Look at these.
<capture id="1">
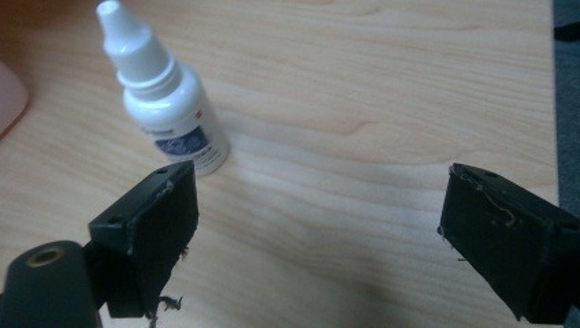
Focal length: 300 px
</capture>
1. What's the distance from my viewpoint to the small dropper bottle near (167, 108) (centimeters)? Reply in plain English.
The camera depth at the small dropper bottle near (167, 108) is 10.9 cm.
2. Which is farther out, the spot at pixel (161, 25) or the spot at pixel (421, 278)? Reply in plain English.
Comparing the spot at pixel (161, 25) with the spot at pixel (421, 278), the object at greater depth is the spot at pixel (161, 25).
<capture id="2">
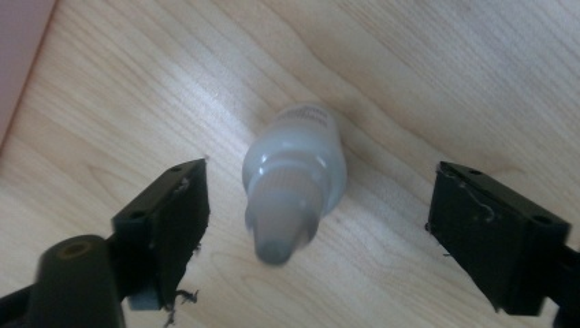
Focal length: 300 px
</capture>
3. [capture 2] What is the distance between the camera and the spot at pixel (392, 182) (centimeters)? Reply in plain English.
The distance between the camera and the spot at pixel (392, 182) comes out to 13.4 cm.
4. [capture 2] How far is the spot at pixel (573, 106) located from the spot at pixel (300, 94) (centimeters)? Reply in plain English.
The vector from the spot at pixel (573, 106) to the spot at pixel (300, 94) has a length of 10.7 cm.
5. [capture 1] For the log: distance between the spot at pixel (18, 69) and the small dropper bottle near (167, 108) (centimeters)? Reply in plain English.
Measured point to point, the spot at pixel (18, 69) and the small dropper bottle near (167, 108) are 16.6 cm apart.
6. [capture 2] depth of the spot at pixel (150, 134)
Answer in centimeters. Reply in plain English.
The spot at pixel (150, 134) has a depth from the camera of 13.9 cm.
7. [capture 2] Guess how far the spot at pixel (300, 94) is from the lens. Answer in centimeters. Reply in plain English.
Judging by eye, the spot at pixel (300, 94) is 12.5 cm from the camera.
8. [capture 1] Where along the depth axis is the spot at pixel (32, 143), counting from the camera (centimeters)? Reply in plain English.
The camera depth at the spot at pixel (32, 143) is 16.8 cm.
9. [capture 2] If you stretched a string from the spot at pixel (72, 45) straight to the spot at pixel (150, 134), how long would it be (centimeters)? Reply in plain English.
The direct distance between the spot at pixel (72, 45) and the spot at pixel (150, 134) works out to 4.9 cm.
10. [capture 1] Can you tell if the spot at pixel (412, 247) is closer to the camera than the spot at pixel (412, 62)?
Yes.
